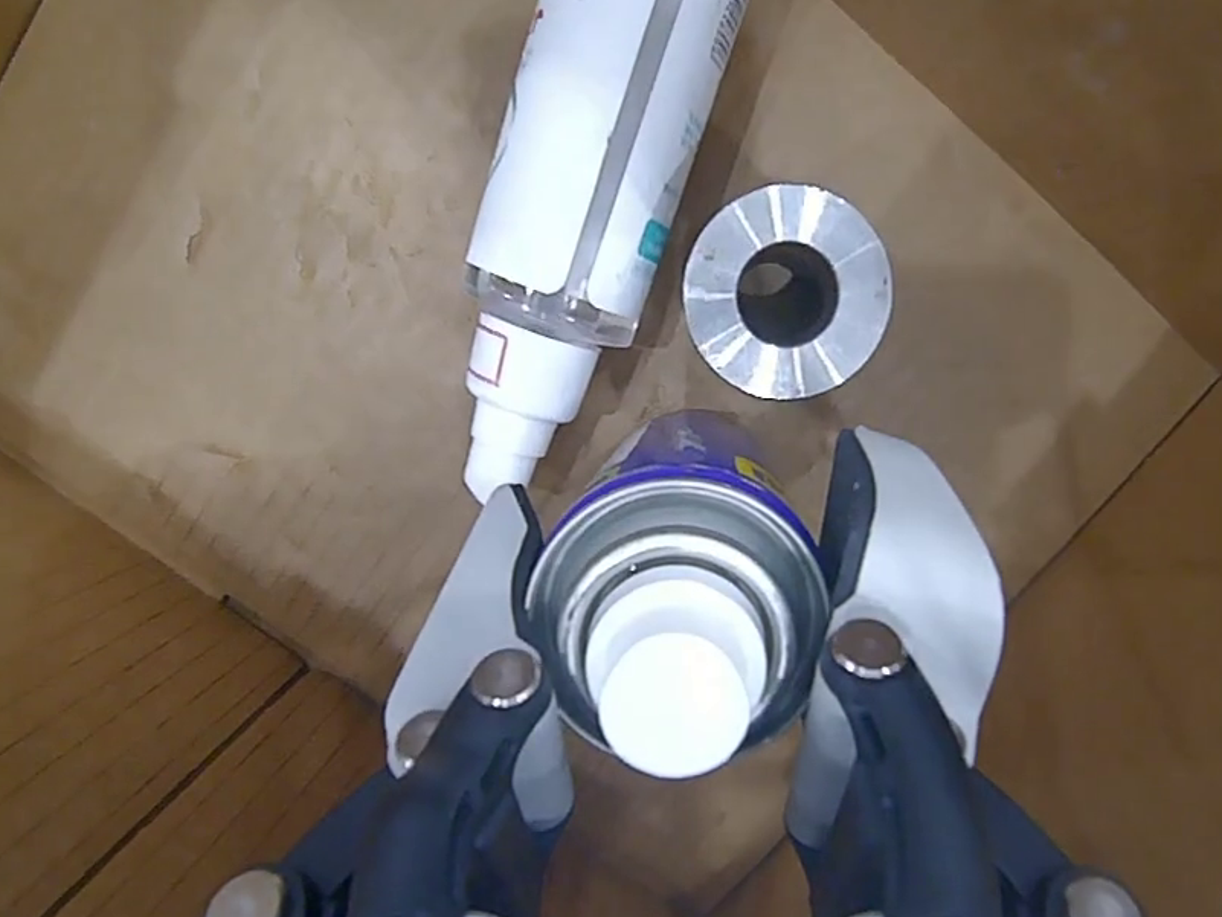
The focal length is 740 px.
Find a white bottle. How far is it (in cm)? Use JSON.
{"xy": [614, 107], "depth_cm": 13.6}
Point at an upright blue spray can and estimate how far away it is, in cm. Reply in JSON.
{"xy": [668, 604], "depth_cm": 8.8}
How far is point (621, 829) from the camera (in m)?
0.21
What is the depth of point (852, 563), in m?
0.10
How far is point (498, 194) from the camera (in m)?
0.14
